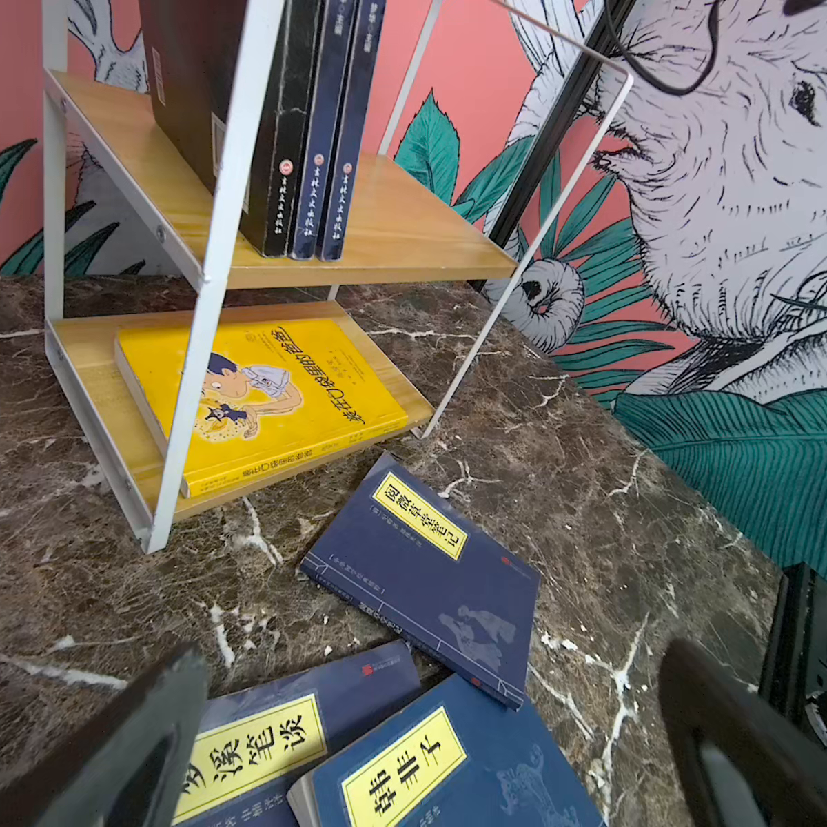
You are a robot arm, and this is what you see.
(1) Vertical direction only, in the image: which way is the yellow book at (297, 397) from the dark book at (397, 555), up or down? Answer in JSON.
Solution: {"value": "up"}
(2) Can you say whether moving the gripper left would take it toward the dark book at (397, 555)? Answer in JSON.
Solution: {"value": true}
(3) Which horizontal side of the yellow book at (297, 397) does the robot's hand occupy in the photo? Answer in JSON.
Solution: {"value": "right"}
